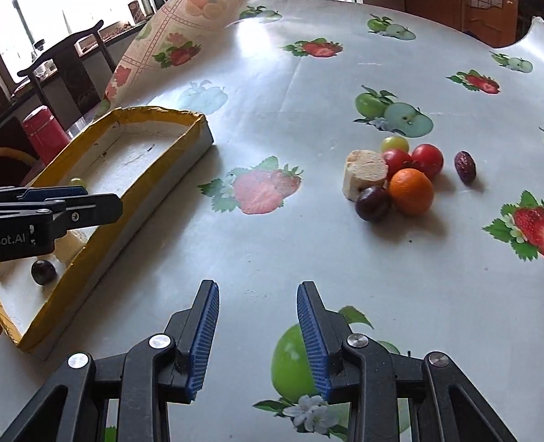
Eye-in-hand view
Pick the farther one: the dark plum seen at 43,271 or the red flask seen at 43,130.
the red flask
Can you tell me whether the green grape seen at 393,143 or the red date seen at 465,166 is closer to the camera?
the red date
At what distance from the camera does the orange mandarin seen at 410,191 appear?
178 millimetres
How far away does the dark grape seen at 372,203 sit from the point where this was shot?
187 millimetres
